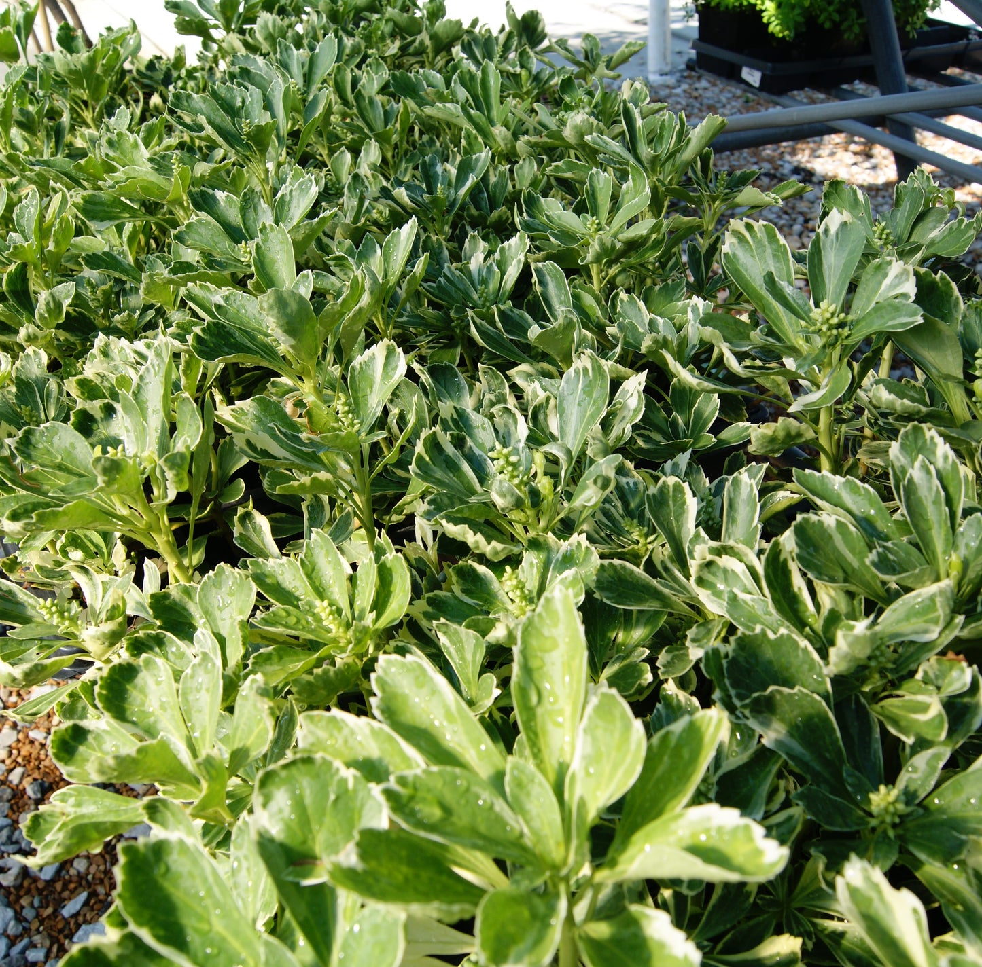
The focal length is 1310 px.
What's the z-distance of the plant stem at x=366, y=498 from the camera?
approximately 34.0 in
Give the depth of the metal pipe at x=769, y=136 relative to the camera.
approximately 62.3 in
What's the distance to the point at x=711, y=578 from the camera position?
approximately 29.8 in
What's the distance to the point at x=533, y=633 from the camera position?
approximately 27.2 in
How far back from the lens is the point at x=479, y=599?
approximately 31.3 in
